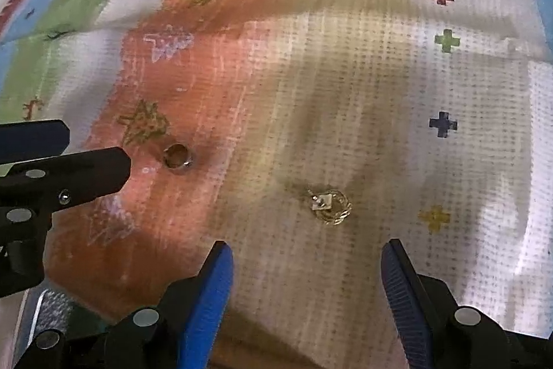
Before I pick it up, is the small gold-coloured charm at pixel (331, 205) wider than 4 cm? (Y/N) N
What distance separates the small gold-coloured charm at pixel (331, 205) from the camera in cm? 18.4 cm or so.
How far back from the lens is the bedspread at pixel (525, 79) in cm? I'd say 18.1 cm.
